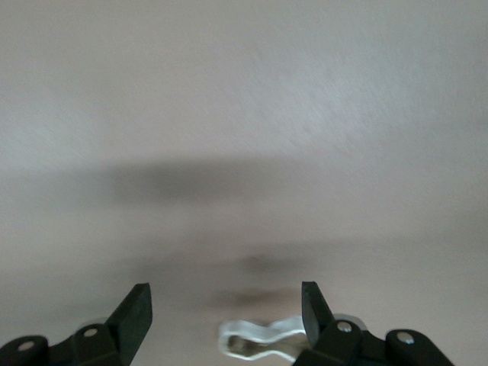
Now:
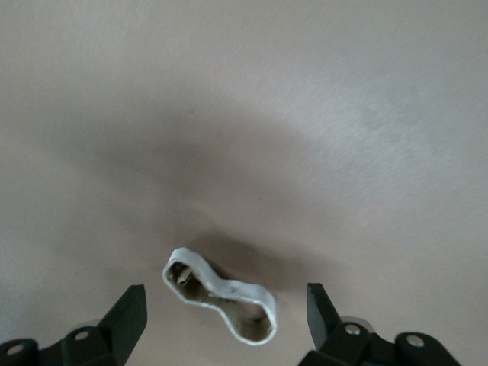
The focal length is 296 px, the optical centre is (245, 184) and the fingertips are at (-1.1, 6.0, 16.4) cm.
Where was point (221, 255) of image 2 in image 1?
[257, 307]
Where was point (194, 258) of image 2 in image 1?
[238, 326]
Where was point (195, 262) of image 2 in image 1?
[241, 329]
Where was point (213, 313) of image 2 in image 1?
[273, 356]
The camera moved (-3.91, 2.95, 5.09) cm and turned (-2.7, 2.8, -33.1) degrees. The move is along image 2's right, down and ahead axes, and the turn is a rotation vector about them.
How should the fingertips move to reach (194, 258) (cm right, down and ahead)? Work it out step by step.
Match in image 1: (238, 326)
Lens distortion: small
Corrected for the turn = (238, 326) rotated by (2.7, -2.8, 33.1) degrees = (153, 281)
Shift in x = 153 - 194 = -41 px
Pixels from centre = 153 - 245 = -92 px
Depth = (focal length · move right - pixels from centre · move ahead) / shift = (296 · (-3.91) - (-92) · 5.09) / (-41) = (-1157.36 - (-468.28)) / (-41) = -689.08 / (-41) = 16.8 cm
Right of the camera = (x - centre x) · depth / focal length = (194 - 245) · 16.8 / 296 = -2.9 cm
Down from the camera = (y - centre y) · depth / focal length = (258 - 184) · 16.8 / 296 = 4.2 cm
From the fingertips = (right, down, depth) - fingertips = (-2.9, 4.2, 16.8) - (-1.1, 6.0, 16.4) = (-1.8, -1.8, 0.4) cm
If I closed now, would that point be between the fingertips? maybe
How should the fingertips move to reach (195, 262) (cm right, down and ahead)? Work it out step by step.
Match in image 1: (241, 329)
Lens distortion: small
Corrected for the turn = (241, 329) rotated by (2.7, -2.8, 33.1) degrees = (154, 285)
Shift in x = 154 - 195 = -41 px
Pixels from centre = 154 - 245 = -91 px
Depth = (focal length · move right - pixels from centre · move ahead) / shift = (296 · (-3.91) - (-91) · 5.09) / (-41) = (-1157.36 - (-463.19)) / (-41) = -694.17 / (-41) = 16.9 cm
Right of the camera = (x - centre x) · depth / focal length = (195 - 245) · 16.9 / 296 = -2.9 cm
Down from the camera = (y - centre y) · depth / focal length = (262 - 184) · 16.9 / 296 = 4.5 cm
From the fingertips = (right, down, depth) - fingertips = (-2.9, 4.5, 16.9) - (-1.1, 6.0, 16.4) = (-1.8, -1.5, 0.5) cm
If I closed now, would that point be between the fingertips? maybe
